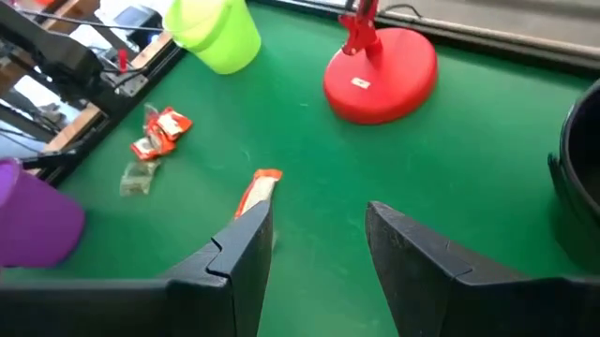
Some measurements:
Distance (the surface at <99, 83>, the surface at <222, 34>): 29.3 centimetres.
measured distance the surface at <175, 17> to the surface at <324, 65>: 28.3 centimetres.
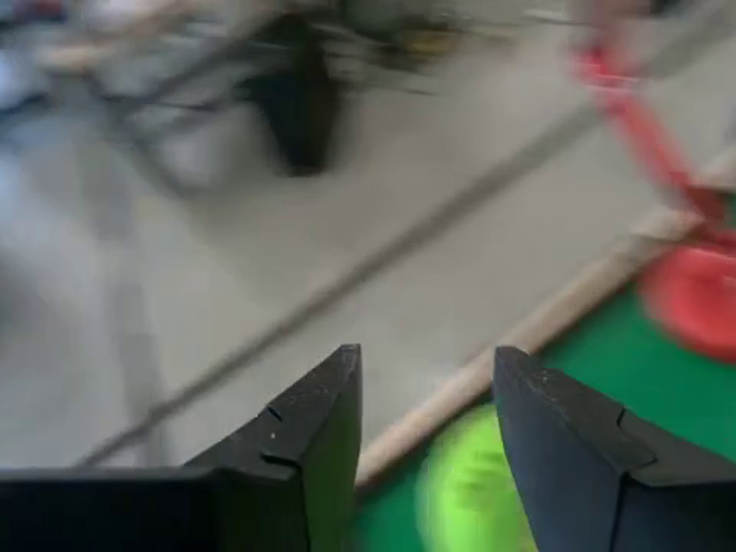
Distance (the surface at <66, 174>, the surface at <112, 328>): 186.7 centimetres.
measured distance the surface at <292, 195> to the surface at <62, 451>: 141.6 centimetres.
